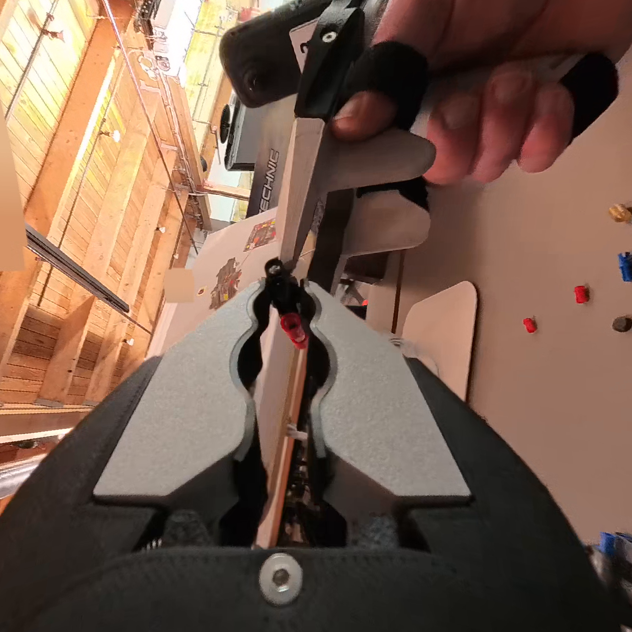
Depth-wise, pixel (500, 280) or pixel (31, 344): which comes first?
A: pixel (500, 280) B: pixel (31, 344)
A
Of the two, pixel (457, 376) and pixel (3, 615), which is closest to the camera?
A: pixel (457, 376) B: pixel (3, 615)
B
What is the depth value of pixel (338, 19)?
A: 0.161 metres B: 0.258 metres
A
